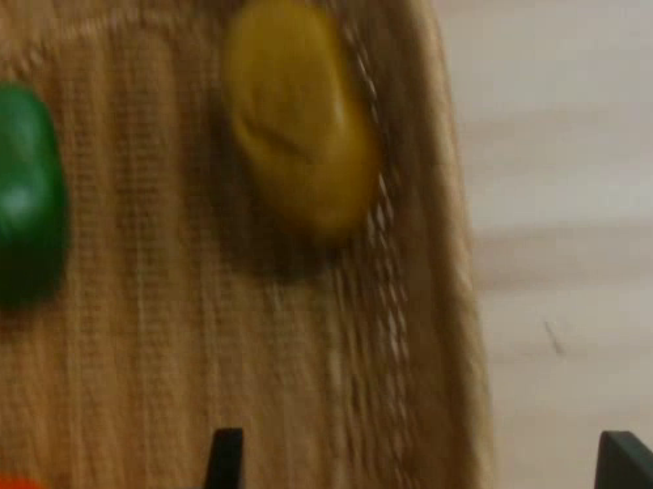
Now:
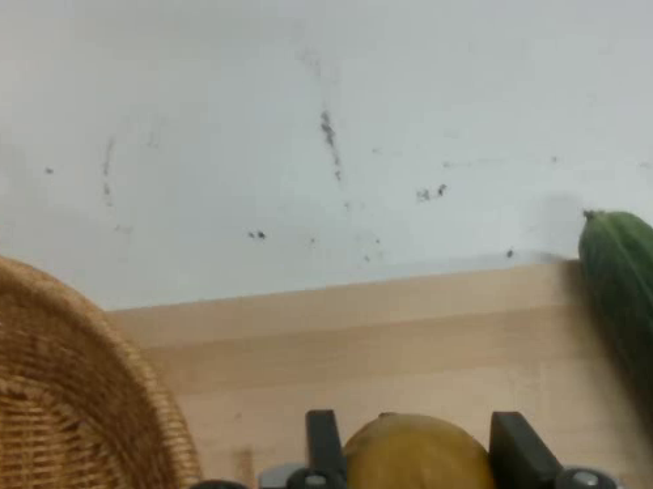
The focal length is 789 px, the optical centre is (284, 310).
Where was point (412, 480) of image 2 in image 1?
out of view
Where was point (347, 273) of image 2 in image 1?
out of view
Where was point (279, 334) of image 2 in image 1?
out of view
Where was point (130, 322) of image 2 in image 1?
out of view
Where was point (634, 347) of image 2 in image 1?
out of view
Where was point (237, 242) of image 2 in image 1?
out of view
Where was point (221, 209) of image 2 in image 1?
out of view
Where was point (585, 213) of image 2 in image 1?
out of view
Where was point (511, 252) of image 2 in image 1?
out of view
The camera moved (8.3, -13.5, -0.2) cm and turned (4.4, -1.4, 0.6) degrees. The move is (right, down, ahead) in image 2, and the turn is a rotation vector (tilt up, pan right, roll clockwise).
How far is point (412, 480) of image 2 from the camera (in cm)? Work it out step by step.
In image 1: out of view, so can't triangulate
Depth by eye ≈ 16.0 cm
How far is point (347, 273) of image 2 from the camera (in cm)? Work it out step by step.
In image 1: out of view, so can't triangulate
Depth by eye ≈ 37.9 cm
